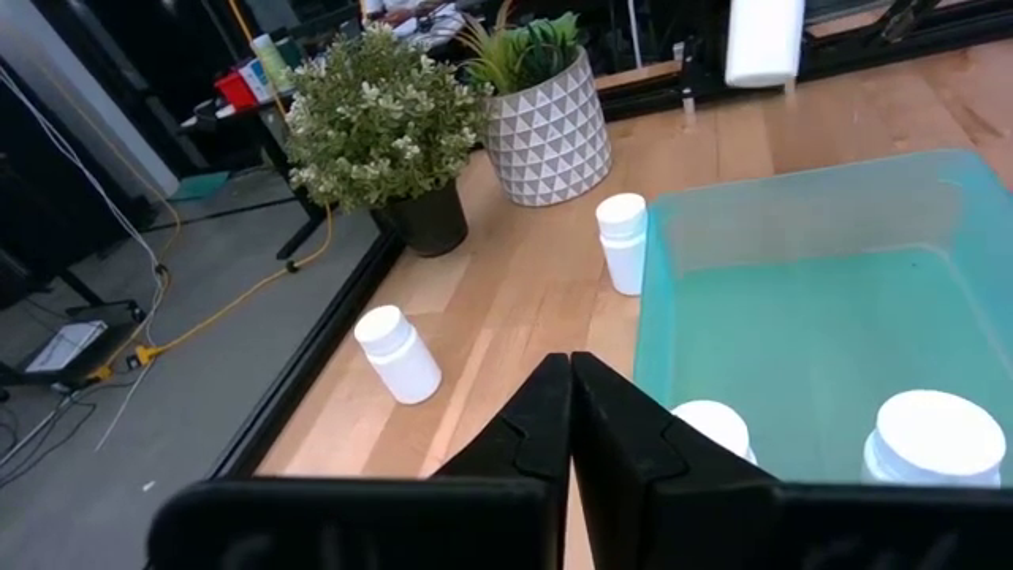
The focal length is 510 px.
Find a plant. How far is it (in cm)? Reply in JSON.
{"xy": [385, 117], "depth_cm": 42.3}
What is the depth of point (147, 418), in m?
2.254
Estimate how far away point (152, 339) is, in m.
2.803
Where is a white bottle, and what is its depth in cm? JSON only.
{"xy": [399, 357], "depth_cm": 36.8}
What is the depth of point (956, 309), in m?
0.301
